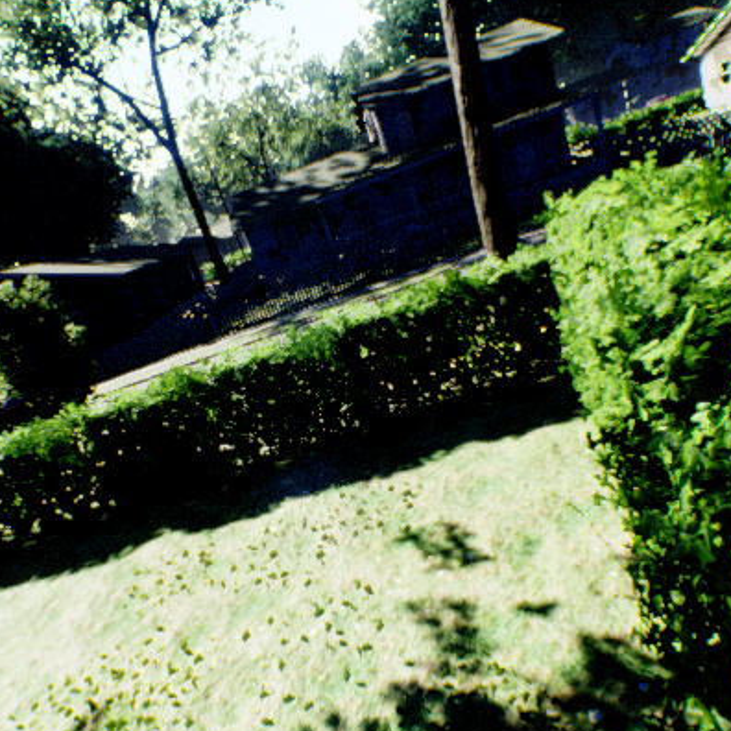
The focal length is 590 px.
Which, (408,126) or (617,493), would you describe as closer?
(617,493)

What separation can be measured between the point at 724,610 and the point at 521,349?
8.35 metres

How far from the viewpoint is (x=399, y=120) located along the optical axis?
36671mm

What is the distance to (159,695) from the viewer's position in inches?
236

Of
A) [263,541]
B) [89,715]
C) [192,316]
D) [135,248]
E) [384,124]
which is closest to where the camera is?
[89,715]

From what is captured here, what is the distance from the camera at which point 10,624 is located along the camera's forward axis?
329 inches

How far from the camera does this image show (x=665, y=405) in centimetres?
323

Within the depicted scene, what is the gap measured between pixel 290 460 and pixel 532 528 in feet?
17.5

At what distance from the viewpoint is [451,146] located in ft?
106

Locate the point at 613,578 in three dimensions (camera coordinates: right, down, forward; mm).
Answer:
(2343, 2049, 5771)

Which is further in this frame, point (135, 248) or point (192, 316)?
point (135, 248)

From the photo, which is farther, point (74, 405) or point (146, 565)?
point (74, 405)

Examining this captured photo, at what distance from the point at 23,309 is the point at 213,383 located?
268 inches

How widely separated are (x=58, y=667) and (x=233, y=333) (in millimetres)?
21392

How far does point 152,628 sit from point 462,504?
4.33 m

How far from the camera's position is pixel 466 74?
12.8 m

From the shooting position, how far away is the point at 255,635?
21.2 ft

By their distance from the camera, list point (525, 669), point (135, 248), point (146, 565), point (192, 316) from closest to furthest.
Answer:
point (525, 669) → point (146, 565) → point (192, 316) → point (135, 248)

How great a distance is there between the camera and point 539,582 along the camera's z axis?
6.01 meters

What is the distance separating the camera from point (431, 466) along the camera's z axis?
908 cm

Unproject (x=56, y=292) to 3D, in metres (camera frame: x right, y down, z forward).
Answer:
(-16.59, -3.88, 30.44)

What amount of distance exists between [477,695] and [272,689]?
203 cm

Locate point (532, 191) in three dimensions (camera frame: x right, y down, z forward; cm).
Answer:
(878, -926, 3340)
